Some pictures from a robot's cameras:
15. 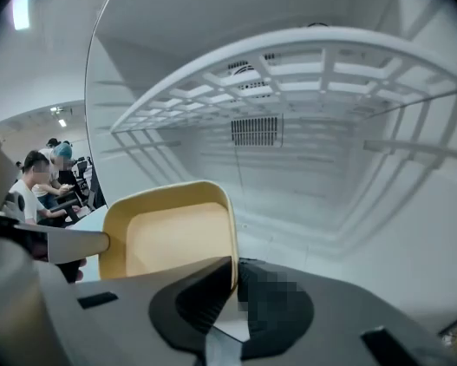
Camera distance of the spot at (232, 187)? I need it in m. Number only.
0.290

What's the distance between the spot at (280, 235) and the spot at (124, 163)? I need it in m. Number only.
0.332

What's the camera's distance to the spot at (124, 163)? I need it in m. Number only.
0.204

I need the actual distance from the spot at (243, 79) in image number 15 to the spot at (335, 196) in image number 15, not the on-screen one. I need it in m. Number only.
0.215

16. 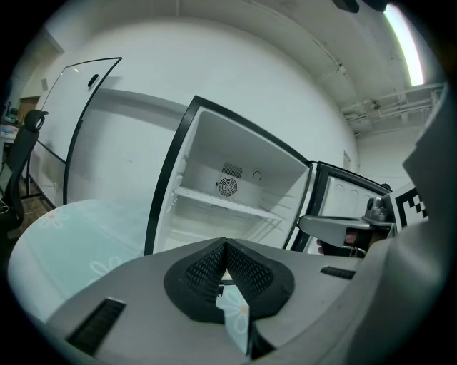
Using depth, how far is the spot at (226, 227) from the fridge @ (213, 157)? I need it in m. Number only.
0.317

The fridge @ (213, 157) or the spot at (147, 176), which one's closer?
fridge @ (213, 157)

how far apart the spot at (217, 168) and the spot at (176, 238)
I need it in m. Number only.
0.323

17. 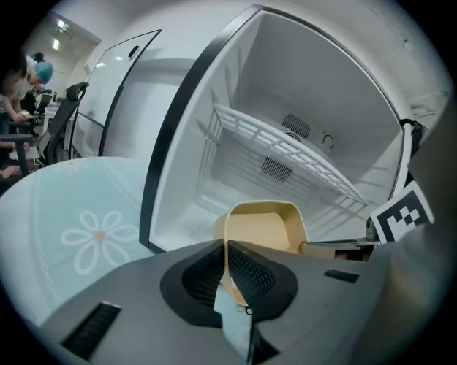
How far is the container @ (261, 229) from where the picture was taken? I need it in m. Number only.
0.156

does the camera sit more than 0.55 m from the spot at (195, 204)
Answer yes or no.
No.

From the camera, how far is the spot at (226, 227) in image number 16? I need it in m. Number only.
0.472

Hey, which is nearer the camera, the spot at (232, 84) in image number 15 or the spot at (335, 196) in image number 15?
spot at (232, 84) in image number 15

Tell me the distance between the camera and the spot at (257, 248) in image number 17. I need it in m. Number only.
0.087

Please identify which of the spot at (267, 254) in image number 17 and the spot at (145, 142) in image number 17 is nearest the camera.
spot at (267, 254) in image number 17

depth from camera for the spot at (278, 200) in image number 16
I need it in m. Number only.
0.392

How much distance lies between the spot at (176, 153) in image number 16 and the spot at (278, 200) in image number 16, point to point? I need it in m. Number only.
0.375

